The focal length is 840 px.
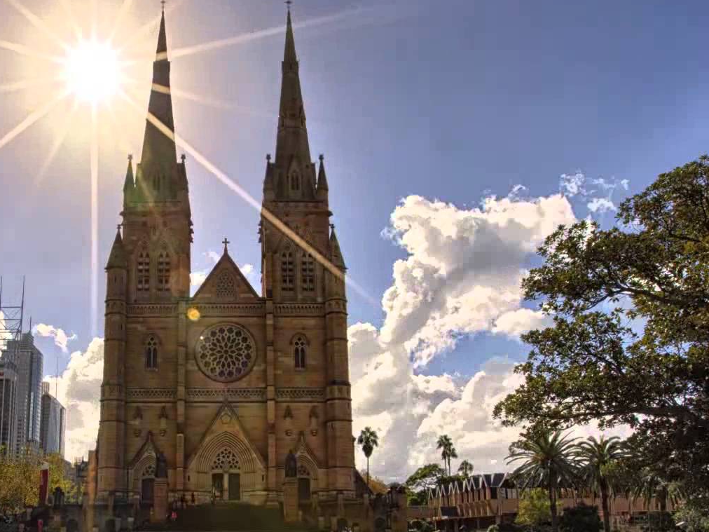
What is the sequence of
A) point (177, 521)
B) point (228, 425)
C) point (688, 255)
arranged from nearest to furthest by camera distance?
1. point (688, 255)
2. point (177, 521)
3. point (228, 425)

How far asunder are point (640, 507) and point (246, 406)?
50.3 m

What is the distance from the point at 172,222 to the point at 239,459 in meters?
15.7

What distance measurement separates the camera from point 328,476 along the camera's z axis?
48063 mm

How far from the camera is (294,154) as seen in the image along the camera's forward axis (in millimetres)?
56213

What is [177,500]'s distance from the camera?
4496 centimetres

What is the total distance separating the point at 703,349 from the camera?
19979 millimetres

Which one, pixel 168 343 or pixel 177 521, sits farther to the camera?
pixel 168 343

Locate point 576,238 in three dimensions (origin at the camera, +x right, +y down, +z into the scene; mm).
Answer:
(5260, -636, 21394)

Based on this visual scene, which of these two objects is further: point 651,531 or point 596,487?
point 596,487

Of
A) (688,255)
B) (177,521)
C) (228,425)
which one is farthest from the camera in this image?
(228,425)

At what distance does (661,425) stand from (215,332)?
33.6 m

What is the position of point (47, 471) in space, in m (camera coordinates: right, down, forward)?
(-18.19, 12.22, 47.40)

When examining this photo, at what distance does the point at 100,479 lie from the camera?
45.9m

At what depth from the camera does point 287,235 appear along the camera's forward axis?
5295cm

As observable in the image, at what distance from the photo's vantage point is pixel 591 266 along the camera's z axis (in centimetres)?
2125

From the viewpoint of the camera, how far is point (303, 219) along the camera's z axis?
177ft

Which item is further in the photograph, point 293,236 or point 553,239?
point 293,236

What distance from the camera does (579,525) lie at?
56.5 meters

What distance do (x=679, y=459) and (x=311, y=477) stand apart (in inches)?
1177

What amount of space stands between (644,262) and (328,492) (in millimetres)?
30694

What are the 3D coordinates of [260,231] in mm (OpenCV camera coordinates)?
(-6300, -2292, 55761)

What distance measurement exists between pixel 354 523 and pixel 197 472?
9803 millimetres
